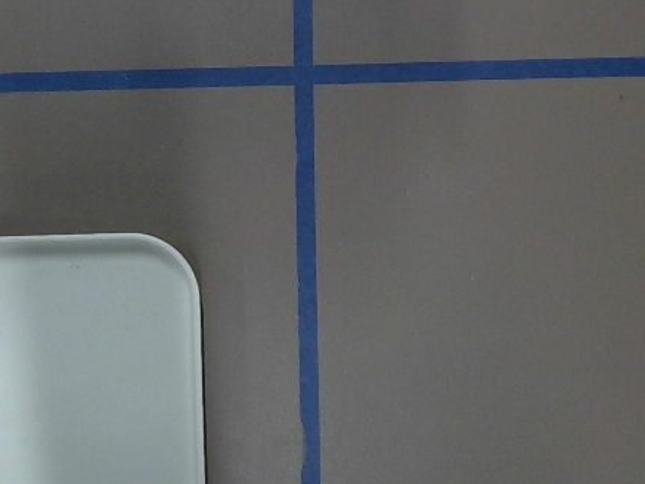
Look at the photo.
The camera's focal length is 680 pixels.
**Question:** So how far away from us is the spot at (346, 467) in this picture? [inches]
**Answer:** 14.5

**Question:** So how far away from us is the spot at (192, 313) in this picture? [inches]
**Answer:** 13.9

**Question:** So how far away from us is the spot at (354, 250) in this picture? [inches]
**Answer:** 14.2

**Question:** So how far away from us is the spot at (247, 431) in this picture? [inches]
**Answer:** 14.3

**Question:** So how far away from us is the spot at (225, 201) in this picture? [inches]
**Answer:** 13.9

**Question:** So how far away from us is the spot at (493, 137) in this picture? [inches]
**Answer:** 14.1

